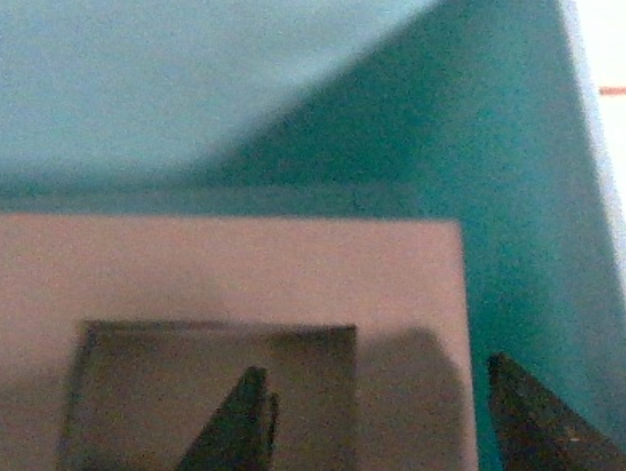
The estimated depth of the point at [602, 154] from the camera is 10.7 cm.
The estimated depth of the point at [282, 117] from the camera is 16.9 cm.
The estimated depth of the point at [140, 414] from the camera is 10.8 cm.
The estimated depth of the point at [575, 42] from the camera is 11.4 cm.
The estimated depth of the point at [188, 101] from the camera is 16.0 cm.
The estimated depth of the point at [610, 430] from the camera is 10.1 cm.
